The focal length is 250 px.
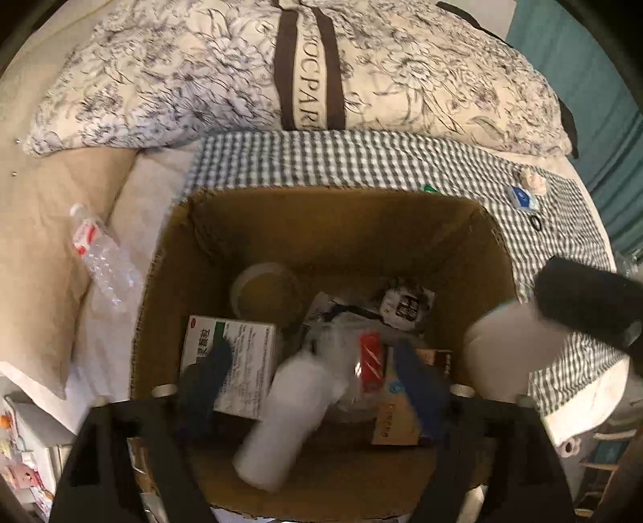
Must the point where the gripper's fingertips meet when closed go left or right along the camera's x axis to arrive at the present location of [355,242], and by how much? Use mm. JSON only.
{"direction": "right", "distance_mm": 42}

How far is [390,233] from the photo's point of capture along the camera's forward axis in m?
0.222

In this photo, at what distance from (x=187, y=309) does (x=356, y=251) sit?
0.171 meters

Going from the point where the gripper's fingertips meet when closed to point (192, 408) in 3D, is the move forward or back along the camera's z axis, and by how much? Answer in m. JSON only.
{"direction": "back", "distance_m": 0.062}

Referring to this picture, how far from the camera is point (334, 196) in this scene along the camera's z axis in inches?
7.12

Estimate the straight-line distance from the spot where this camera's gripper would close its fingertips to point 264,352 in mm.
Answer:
60

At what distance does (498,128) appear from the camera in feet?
1.214

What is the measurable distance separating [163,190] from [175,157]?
0.091 m

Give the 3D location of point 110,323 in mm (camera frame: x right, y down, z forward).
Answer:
(-296, 71, 268)

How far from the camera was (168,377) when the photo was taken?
0.495 feet

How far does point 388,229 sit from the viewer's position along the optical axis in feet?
0.711

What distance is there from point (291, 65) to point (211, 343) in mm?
432

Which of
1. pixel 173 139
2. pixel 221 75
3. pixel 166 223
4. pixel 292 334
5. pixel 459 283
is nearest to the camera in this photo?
pixel 166 223

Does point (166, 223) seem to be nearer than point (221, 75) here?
Yes

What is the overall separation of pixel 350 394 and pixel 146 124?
0.537 metres

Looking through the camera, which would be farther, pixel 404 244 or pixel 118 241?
pixel 118 241

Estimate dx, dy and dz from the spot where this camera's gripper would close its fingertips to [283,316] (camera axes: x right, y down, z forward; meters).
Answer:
(-0.032, 0.011, 0.142)

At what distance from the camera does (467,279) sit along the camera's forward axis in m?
0.211

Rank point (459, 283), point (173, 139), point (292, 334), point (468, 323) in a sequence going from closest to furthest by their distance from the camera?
point (468, 323), point (459, 283), point (292, 334), point (173, 139)

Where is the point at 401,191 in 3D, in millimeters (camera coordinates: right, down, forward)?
(70, -66, 177)

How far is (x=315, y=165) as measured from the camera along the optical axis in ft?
1.225

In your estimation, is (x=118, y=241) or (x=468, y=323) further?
(x=118, y=241)

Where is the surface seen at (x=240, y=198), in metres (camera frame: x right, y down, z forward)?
(-0.056, -0.060, 0.179)

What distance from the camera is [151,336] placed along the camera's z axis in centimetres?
13.9

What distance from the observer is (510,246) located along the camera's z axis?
1.062 feet

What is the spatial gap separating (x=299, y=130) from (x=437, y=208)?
1.073 feet

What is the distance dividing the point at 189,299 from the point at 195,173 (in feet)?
0.933
